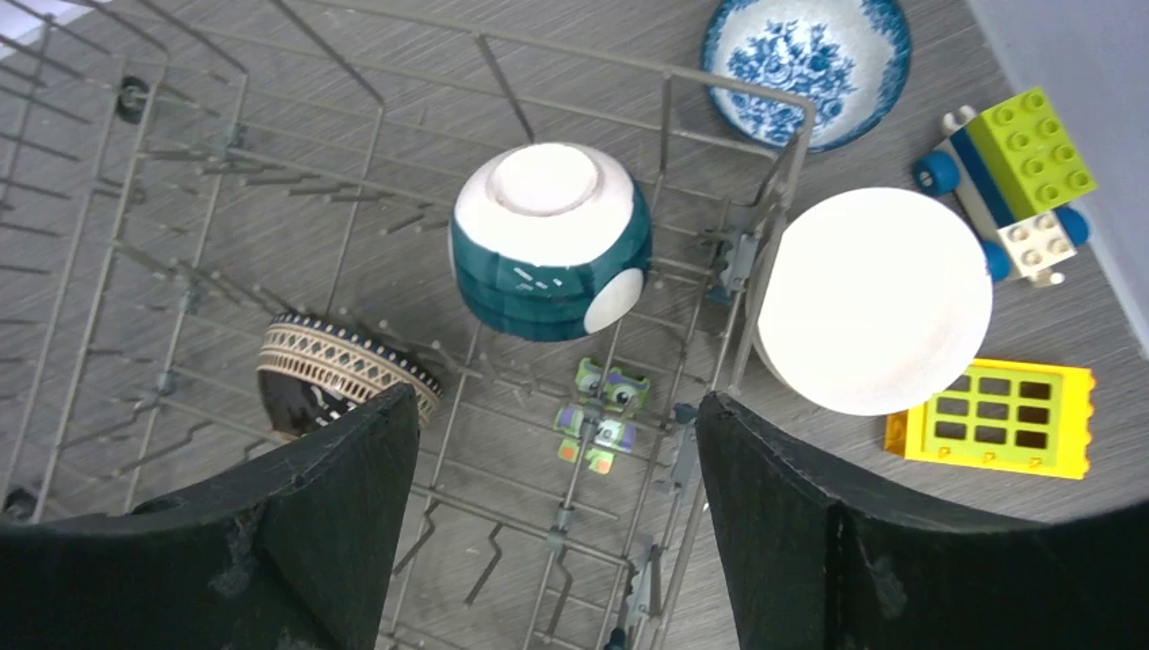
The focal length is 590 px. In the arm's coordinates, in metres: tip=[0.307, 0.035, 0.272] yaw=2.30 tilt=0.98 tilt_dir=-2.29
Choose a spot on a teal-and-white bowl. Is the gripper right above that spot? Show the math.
Teal-and-white bowl: pixel (549, 243)
Spot straight below the gripper: (625, 395)
Error right in the image ≈ -0.025 m
Error up in the image ≈ 0.072 m
Image right, in the arm's axes = (cos(yaw), sin(yaw)) = (cos(2.30), sin(2.30)) = (-0.666, 0.746)
Image up, in the arm's axes = (-sin(yaw), cos(yaw)) = (-0.746, -0.666)
Move = error right × image right + error up × image up = -0.025 × (-0.666, 0.746) + 0.072 × (-0.746, -0.666) = (-0.037, -0.067) m
New position = tip + move = (0.307, 0.035) + (-0.037, -0.067) = (0.270, -0.032) m
Length of the move = √((-0.037)² + (-0.067)²) = 0.077 m
Lined up (within 0.02 m)? 0.077 ≥ 0.02, so no
